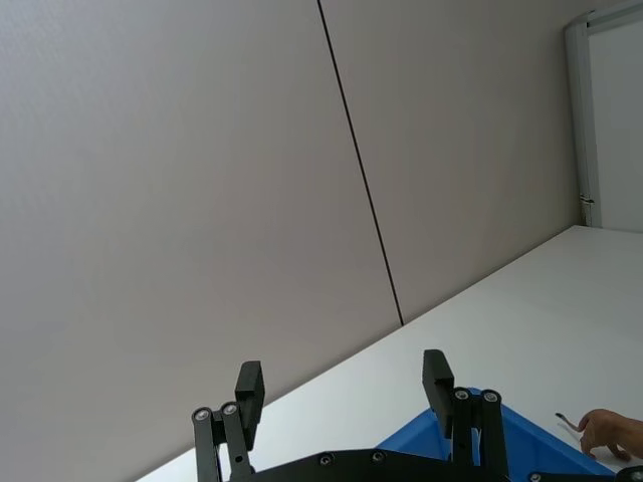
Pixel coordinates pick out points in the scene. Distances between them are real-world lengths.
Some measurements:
distance pixel 141,445 to pixel 498,426 - 46.9 centimeters
pixel 420,72 camera distance - 56.3 centimeters
viewer distance to pixel 498,426 - 13.9 centimeters
range to pixel 190,173 - 45.0 centimeters
depth of pixel 377,299 - 59.2 centimeters
sensor-to-pixel 505,25 distance - 61.7 centimeters
